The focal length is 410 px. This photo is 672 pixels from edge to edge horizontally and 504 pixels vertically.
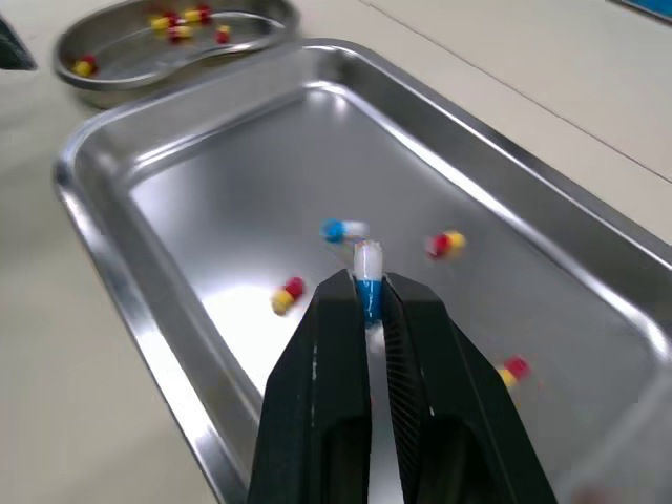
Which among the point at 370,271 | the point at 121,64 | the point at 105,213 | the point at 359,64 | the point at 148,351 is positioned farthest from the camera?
the point at 121,64

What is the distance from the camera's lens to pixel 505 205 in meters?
0.224

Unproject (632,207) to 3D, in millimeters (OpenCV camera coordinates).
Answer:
(171, -28, 233)

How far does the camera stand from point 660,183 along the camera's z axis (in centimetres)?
24.4

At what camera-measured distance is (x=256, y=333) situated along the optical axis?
18.7 centimetres

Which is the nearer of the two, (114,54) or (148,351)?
(148,351)

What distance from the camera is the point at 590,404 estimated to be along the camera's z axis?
0.549ft

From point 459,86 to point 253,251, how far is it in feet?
0.660

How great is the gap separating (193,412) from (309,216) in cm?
11.8

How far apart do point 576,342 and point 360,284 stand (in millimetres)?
138

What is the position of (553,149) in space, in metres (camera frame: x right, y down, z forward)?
(0.140, -0.068, 0.261)

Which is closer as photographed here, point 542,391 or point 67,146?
point 542,391

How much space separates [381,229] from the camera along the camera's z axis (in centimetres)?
22.2

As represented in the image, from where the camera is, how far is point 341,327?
2.84 inches

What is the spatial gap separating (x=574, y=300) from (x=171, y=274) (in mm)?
198

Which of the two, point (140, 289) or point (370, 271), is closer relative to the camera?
point (370, 271)

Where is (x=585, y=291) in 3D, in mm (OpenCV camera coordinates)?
(122, 18, 198)

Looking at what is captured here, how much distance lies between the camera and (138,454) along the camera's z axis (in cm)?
15.7

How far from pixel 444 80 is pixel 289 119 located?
0.123 meters

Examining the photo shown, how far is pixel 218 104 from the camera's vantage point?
0.266m

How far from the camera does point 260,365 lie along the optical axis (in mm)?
178

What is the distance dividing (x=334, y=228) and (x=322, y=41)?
5.89 inches

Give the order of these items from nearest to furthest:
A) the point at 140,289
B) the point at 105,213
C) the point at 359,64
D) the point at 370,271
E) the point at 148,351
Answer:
the point at 370,271 < the point at 148,351 < the point at 140,289 < the point at 105,213 < the point at 359,64
